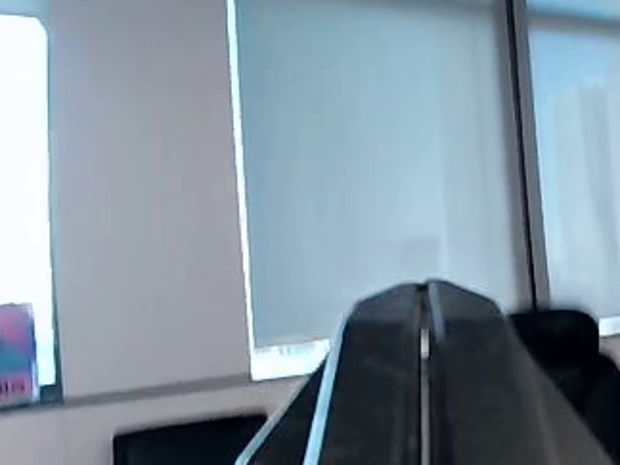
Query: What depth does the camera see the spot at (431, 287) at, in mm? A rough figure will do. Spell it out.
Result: eighty-five millimetres
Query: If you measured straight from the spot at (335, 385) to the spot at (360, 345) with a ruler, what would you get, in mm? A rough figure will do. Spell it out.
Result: seven millimetres
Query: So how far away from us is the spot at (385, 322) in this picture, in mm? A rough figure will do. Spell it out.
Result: seventy-six millimetres
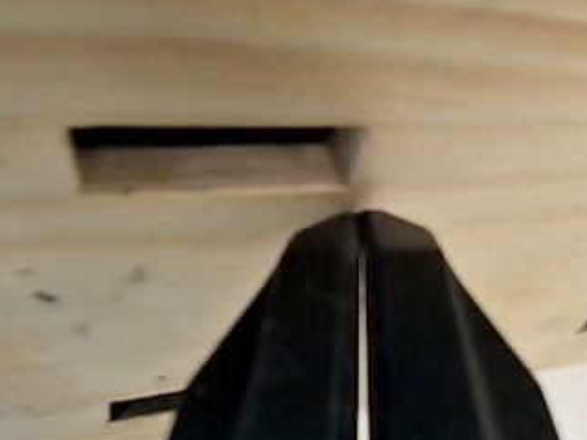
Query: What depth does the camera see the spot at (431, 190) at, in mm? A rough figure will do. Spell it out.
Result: ninety-four millimetres
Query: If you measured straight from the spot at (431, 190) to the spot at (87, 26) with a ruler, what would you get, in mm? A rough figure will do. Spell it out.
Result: fifty-eight millimetres
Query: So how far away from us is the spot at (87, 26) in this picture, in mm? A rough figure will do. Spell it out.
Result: sixty-two millimetres
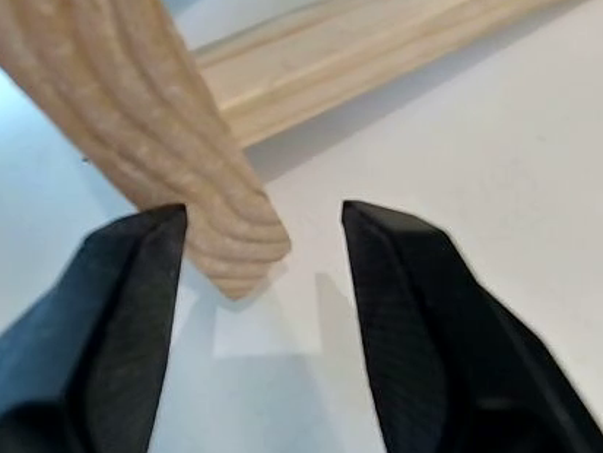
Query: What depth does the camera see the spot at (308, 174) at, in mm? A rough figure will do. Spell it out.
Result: one hundred sixty-three millimetres
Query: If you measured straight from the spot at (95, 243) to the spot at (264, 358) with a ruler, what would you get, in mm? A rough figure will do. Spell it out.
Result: sixty-nine millimetres
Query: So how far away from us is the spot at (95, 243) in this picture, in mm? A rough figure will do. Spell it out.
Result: seventy-five millimetres
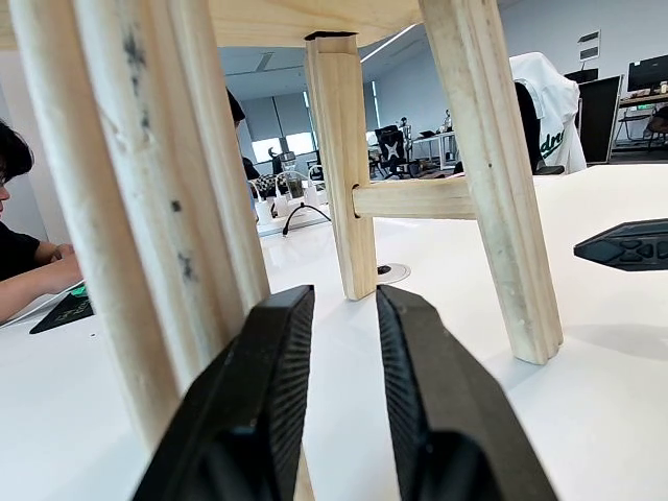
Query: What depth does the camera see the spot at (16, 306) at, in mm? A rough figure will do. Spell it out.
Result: five hundred sixty-two millimetres
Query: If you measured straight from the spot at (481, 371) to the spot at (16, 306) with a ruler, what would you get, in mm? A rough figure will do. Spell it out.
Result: seven hundred ninety millimetres
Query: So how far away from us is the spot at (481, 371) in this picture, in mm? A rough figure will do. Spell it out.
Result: sixty-two millimetres
